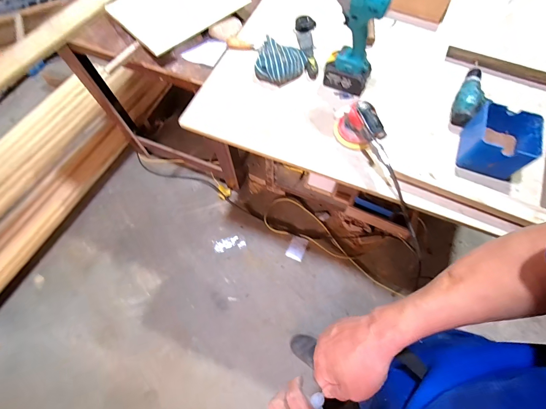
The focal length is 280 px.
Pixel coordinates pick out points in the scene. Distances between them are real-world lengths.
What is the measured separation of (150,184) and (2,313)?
851 millimetres

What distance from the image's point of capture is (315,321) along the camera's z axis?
128.0cm

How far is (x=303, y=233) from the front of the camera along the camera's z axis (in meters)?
1.44

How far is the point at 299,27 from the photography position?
2.872 feet

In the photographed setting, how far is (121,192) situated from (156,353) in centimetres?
82.9

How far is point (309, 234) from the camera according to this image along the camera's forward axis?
1.43m

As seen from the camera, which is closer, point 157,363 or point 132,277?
point 157,363

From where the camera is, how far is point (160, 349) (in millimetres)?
1220

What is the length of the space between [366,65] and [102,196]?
1.43 meters

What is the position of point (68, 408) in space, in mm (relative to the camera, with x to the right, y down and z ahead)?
(-791, 788, 1088)

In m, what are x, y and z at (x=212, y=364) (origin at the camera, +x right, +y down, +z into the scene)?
(-0.257, 0.679, 1.194)

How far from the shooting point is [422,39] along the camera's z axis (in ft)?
2.79

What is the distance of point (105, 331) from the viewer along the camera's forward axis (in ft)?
4.02

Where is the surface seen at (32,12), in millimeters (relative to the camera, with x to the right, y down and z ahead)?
(-1527, -1216, 1786)

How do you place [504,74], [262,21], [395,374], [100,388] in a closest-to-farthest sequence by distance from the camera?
1. [395,374]
2. [504,74]
3. [262,21]
4. [100,388]

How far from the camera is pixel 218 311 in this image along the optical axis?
50.78 inches

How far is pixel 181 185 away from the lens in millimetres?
1543

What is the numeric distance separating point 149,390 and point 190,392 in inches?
6.33

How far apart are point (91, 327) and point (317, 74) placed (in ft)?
4.43

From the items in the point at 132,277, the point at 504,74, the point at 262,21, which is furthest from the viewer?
the point at 132,277

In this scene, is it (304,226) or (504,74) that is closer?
(504,74)

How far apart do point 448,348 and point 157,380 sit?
1177 millimetres
